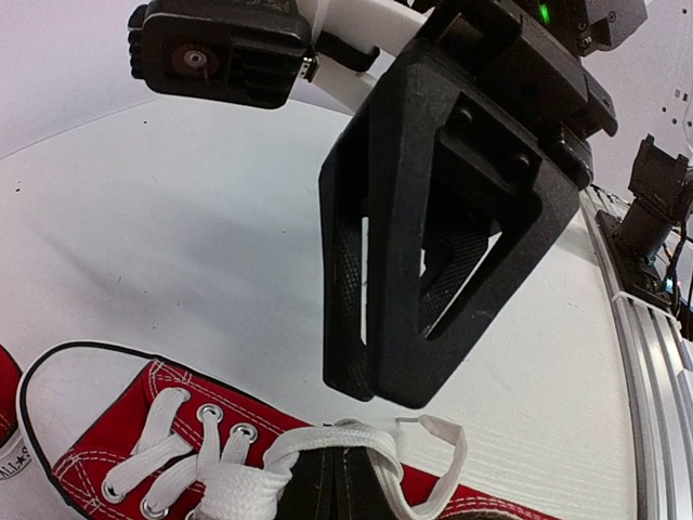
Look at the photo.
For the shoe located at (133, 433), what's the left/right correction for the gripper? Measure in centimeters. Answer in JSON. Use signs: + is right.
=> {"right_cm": -7.6}
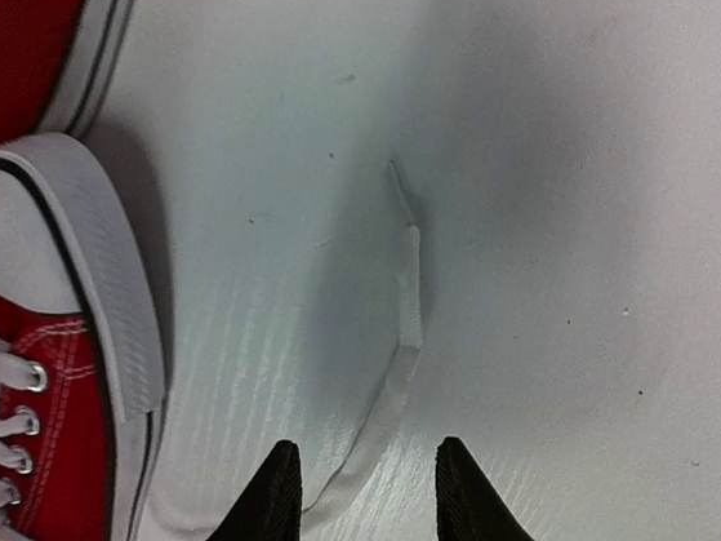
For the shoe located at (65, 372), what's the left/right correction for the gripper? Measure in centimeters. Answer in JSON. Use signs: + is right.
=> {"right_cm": -9.2}
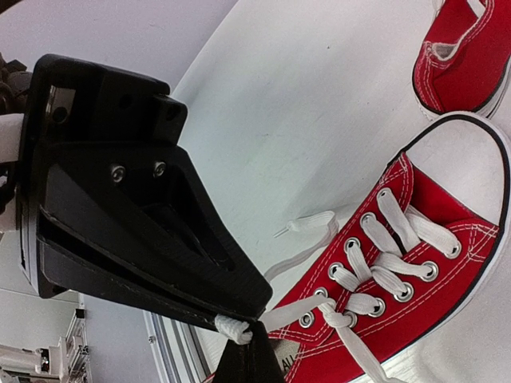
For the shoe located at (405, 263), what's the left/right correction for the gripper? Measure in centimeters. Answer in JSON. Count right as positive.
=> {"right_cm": 7.3}
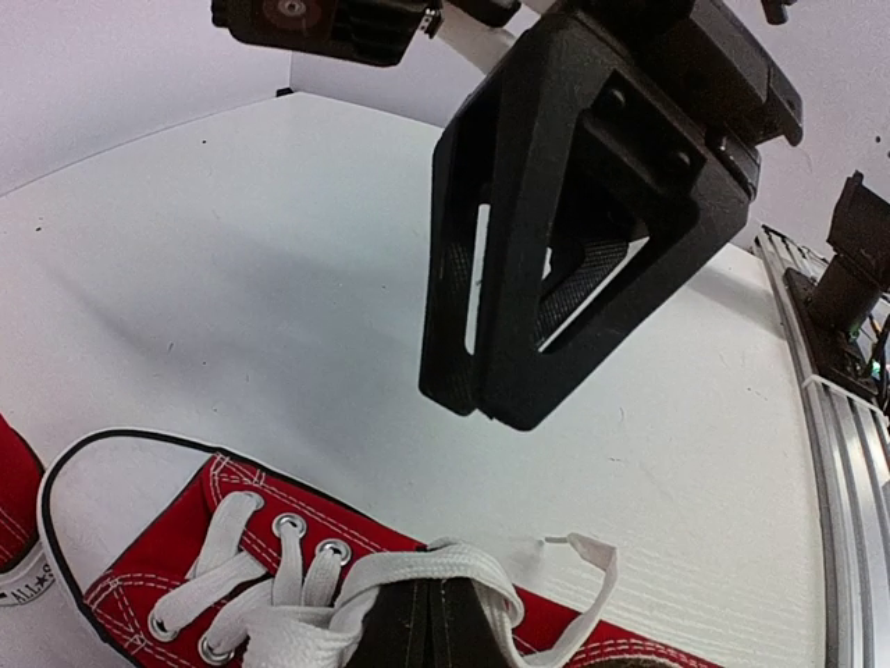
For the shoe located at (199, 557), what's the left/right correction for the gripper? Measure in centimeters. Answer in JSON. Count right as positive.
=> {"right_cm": -6.5}
